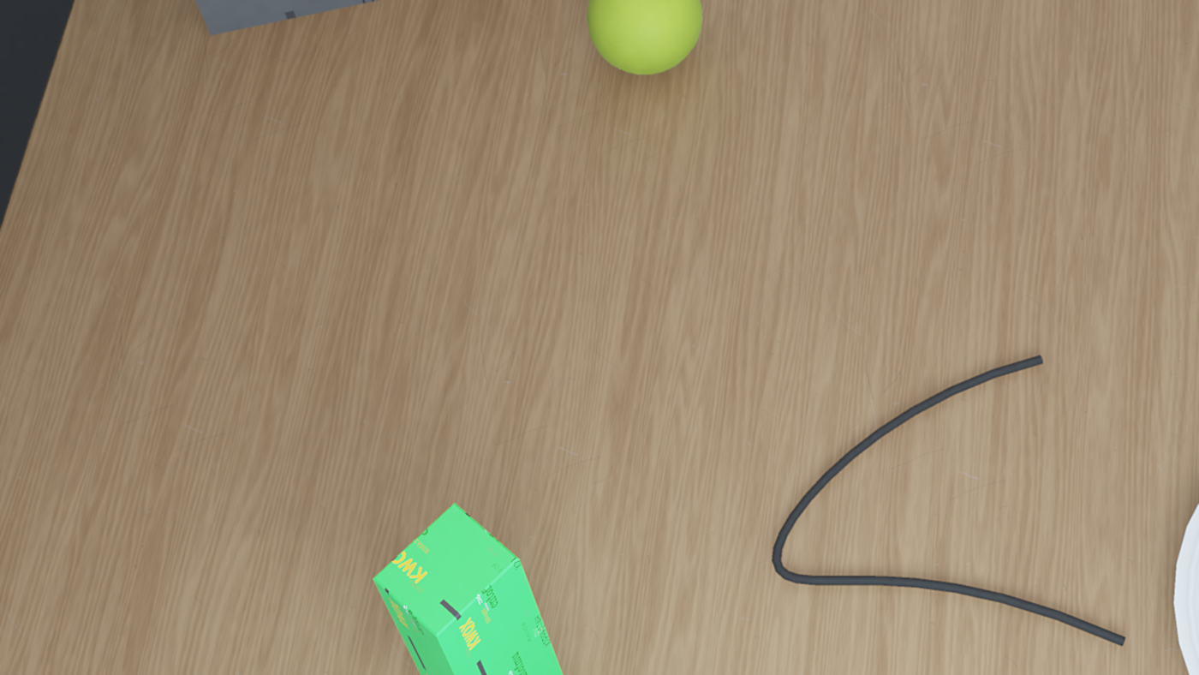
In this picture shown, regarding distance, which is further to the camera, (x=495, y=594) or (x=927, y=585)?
(x=927, y=585)

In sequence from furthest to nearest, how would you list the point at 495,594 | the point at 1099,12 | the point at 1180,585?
the point at 1099,12
the point at 1180,585
the point at 495,594

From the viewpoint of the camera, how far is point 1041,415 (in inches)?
46.69

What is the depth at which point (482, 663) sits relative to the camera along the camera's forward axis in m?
1.003

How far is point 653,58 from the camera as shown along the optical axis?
4.262 ft

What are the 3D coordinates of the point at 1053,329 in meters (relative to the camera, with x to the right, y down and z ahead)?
(0.231, -0.004, 1.211)

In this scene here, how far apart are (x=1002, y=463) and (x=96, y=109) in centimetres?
56.5

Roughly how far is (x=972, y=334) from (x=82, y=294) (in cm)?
48.4

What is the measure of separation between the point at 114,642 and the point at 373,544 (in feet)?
0.453

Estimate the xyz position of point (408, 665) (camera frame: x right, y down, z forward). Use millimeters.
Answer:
(-93, 160, 1162)

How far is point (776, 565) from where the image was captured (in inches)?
45.59

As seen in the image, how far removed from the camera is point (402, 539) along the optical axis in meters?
1.200

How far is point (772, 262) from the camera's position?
1.256m

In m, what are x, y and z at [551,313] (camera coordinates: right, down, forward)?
(-0.025, -0.012, 1.258)

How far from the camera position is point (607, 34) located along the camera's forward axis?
1.297 meters

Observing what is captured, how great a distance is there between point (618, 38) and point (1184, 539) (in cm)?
40.8

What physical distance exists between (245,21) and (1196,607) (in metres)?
0.640

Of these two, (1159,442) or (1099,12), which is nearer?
(1159,442)

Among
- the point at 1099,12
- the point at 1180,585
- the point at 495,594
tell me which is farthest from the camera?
the point at 1099,12

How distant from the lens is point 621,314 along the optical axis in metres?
1.252

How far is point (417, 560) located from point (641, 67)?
418 mm

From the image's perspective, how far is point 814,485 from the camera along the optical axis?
3.867ft

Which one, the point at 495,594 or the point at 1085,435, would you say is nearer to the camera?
the point at 495,594
